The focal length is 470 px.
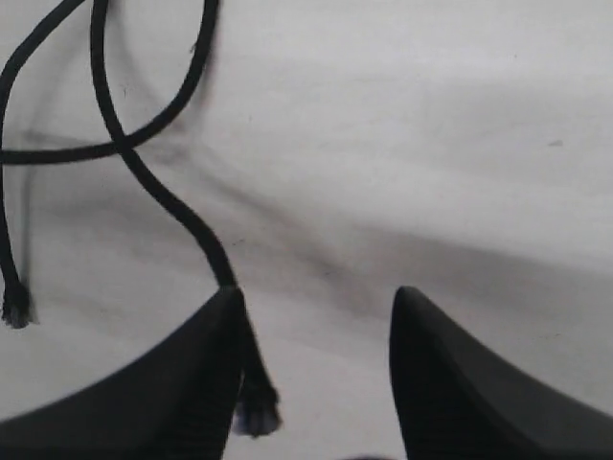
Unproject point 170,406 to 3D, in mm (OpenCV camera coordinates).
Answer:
(-18, 26, 63)

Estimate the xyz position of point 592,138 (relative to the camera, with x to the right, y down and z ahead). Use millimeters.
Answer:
(108, -27, 180)

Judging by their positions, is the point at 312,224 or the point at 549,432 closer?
the point at 549,432

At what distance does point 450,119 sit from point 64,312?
9.96 inches

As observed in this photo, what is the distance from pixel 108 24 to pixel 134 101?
0.132 feet

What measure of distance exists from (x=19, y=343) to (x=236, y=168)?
0.676ft

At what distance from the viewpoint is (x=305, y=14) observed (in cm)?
20.9

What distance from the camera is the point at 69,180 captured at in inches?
10.79

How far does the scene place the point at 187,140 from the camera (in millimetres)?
242

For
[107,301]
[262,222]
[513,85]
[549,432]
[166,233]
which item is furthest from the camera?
[107,301]

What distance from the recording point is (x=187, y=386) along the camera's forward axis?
7.0 cm

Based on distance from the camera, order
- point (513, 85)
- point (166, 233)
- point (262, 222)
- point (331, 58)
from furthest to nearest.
point (166, 233) → point (262, 222) → point (331, 58) → point (513, 85)

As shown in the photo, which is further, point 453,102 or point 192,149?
point 192,149

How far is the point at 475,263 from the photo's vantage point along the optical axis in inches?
7.97

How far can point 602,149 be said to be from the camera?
0.587 feet

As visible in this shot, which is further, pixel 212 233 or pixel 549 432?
pixel 212 233

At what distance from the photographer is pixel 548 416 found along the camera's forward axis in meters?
0.063

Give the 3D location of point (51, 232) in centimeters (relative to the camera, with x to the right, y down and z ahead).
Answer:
(-15.3, 1.3, 28.7)

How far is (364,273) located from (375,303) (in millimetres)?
15

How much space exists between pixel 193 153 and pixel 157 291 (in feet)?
0.272

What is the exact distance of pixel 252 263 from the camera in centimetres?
24.1

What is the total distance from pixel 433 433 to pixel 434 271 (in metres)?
0.131

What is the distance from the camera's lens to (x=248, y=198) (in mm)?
236
